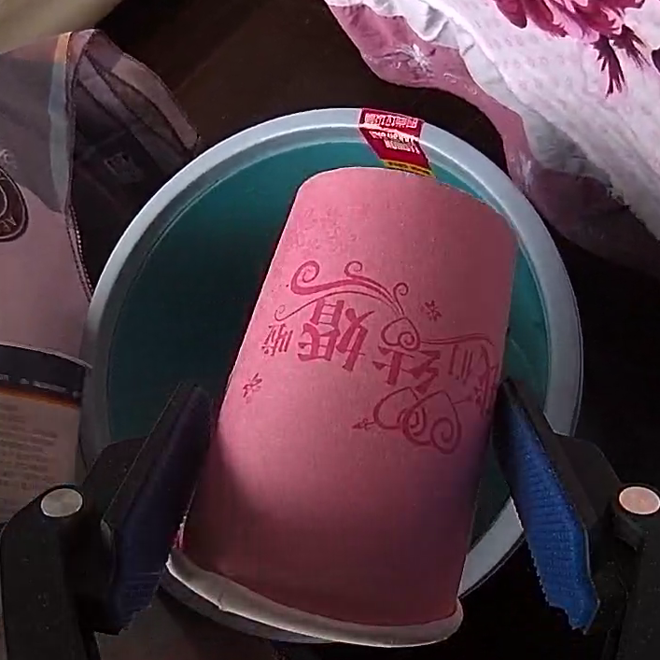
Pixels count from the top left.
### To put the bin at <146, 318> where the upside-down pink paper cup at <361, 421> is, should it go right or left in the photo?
right

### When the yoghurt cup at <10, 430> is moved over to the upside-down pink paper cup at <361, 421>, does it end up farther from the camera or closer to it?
closer

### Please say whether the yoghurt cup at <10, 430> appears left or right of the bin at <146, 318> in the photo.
left

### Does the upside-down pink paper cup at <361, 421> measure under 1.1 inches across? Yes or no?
no

